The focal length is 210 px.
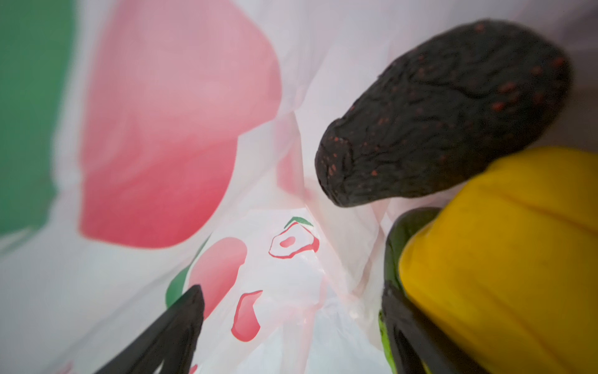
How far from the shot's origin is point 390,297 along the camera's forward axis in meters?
0.087

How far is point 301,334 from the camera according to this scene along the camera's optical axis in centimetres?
25.9

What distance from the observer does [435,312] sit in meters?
0.068

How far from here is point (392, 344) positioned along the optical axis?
0.086 m

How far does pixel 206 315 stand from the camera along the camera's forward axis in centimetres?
18.8

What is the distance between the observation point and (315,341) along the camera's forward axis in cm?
26.2

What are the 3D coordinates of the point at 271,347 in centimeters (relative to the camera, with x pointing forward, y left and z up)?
(24.9, 2.3, -19.0)

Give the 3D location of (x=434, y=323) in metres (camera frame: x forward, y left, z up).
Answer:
(0.068, -0.047, -0.045)

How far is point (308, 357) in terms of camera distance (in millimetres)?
258

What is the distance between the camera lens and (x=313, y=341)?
26.1cm

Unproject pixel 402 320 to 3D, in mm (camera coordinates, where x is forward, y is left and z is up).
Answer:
(78, -42, -50)

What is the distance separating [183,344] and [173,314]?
1.7 cm

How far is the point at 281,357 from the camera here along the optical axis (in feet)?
0.816
